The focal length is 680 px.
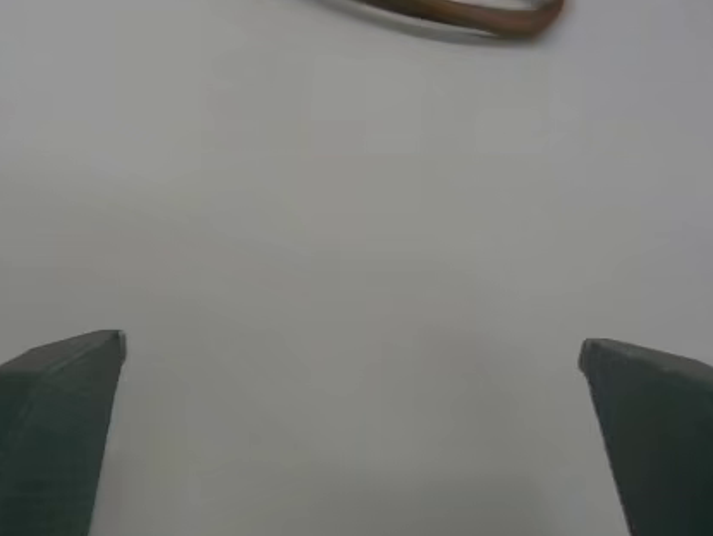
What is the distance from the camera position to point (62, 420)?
0.072m

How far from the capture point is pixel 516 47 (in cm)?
18.8

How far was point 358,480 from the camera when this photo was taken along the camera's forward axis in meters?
0.099

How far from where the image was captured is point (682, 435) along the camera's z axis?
0.076 meters

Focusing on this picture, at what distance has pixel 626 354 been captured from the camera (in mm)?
90

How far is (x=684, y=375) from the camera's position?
0.077 meters

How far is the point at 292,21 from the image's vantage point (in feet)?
0.603

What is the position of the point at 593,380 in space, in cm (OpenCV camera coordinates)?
(3.2, 1.5, 9.3)

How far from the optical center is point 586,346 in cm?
9.5

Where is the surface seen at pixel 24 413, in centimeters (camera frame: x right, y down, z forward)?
(-3.3, 1.4, 6.5)

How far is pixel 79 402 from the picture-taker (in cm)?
7.8
